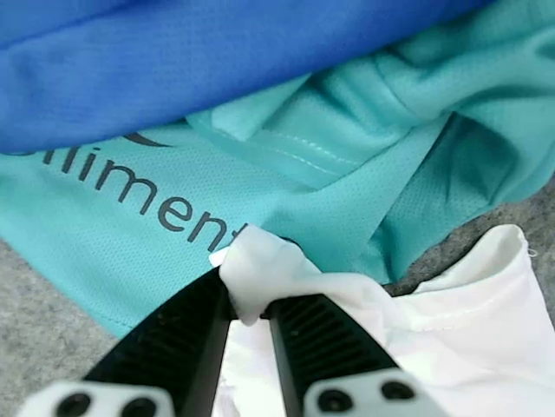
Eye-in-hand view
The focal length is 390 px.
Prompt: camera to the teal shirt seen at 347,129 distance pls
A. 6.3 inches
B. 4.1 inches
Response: B

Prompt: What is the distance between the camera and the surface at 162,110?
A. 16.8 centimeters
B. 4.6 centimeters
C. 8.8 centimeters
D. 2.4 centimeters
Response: C

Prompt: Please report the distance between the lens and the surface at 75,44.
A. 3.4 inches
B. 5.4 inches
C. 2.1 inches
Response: A

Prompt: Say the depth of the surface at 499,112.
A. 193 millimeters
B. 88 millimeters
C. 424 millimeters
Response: B

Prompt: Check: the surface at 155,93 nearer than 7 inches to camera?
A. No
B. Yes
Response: B

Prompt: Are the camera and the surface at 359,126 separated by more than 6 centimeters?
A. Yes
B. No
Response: A

